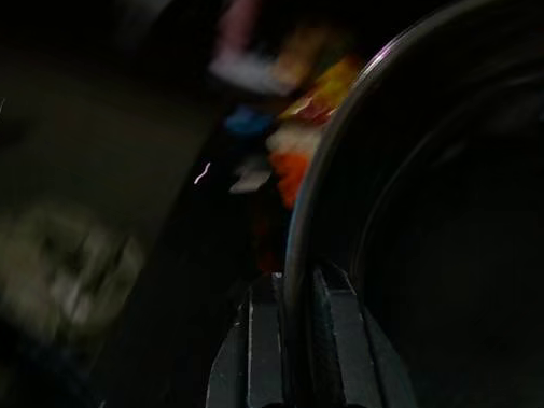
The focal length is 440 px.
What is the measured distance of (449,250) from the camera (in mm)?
136

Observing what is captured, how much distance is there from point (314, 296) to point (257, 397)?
1.16 inches

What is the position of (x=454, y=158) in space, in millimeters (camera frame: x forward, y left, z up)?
(143, -59, 15)

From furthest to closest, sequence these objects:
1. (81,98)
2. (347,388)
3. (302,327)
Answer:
1. (81,98)
2. (302,327)
3. (347,388)

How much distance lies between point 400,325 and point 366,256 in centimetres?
2.2

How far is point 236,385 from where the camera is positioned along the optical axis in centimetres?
7.3

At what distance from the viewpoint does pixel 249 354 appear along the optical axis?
7.7cm

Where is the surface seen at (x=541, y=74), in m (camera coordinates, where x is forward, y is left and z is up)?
(0.137, -0.083, 0.040)

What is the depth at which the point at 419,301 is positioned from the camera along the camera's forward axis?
5.20 inches

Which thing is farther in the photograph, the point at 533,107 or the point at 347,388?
the point at 533,107

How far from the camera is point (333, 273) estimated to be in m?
0.094

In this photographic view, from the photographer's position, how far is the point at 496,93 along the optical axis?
5.47 inches

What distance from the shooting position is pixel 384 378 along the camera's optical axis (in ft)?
0.240

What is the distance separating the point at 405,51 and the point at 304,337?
2.78 inches

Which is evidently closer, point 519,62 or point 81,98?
point 519,62

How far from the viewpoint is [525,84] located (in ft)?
0.456

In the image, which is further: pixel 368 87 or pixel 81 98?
pixel 81 98

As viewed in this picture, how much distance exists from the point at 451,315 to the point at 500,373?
21mm

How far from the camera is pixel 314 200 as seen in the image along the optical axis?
0.097 meters

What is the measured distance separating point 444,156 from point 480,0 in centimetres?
4.9

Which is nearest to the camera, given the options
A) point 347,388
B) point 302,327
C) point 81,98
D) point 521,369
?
point 347,388

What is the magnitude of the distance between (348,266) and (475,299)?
0.041 m

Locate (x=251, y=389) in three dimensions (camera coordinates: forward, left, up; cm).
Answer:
(7.1, 0.3, -3.1)
